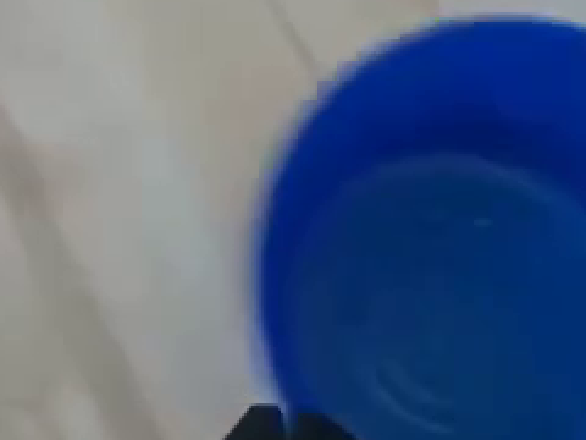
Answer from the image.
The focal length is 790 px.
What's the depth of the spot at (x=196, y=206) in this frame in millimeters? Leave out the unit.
191

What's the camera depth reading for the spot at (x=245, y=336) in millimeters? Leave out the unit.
185

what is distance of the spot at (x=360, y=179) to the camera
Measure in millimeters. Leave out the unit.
190

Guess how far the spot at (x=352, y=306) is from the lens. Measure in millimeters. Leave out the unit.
186

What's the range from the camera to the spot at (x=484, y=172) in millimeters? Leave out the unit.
197

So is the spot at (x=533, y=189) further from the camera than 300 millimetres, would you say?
No.

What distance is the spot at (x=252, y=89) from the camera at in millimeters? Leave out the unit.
202

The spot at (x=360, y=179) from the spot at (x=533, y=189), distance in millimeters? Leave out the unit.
43

